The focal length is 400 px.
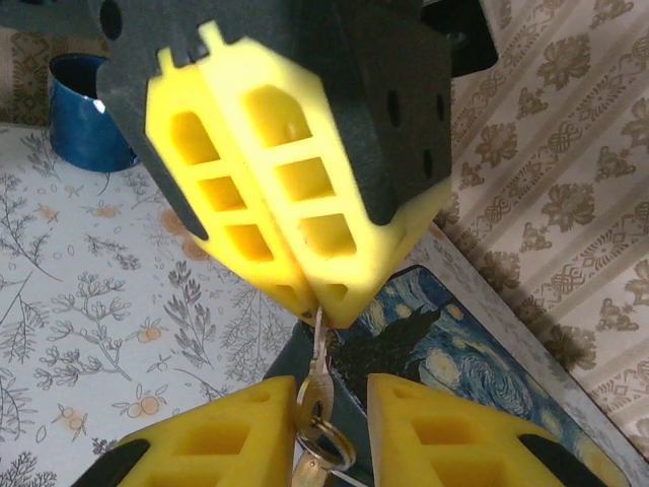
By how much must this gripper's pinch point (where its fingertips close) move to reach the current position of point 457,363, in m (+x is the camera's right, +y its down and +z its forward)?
(0.102, 0.060, 0.220)

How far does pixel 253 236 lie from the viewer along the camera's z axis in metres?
0.086

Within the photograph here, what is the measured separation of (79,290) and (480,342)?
1.096 feet

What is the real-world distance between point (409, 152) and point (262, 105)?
25 mm

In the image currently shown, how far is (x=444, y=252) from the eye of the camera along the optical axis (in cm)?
62.3

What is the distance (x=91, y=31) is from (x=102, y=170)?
376 mm

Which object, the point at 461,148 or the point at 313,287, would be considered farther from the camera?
the point at 461,148

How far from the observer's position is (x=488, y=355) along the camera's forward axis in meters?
0.338

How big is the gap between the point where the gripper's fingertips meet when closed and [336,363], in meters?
0.172

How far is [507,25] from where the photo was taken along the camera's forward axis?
0.587 m

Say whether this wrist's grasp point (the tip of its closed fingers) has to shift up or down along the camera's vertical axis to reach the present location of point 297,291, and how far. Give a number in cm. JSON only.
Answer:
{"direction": "up", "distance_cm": 2.5}

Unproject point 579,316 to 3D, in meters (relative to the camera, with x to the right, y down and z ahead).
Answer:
(0.344, 0.099, 0.535)

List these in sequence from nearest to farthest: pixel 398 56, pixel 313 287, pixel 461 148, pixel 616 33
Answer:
pixel 398 56
pixel 313 287
pixel 616 33
pixel 461 148

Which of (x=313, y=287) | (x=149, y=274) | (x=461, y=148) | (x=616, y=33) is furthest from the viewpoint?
(x=461, y=148)

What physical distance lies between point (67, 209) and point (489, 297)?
1.767 feet

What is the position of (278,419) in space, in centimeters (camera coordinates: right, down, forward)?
(-0.9, 3.1, 6.9)

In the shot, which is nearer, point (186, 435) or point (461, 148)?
point (186, 435)

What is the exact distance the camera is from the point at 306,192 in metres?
0.071

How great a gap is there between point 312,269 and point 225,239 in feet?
0.066

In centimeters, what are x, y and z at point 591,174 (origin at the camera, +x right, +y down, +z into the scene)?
(34.9, -9.1, 51.7)

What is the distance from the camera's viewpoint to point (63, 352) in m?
0.270

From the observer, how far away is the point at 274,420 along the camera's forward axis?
0.069 metres

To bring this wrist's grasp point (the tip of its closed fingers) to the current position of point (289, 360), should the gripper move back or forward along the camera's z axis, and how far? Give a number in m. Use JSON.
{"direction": "forward", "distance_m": 0.192}

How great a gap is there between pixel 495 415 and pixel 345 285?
0.118 ft

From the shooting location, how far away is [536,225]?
57.1cm

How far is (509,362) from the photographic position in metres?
0.345
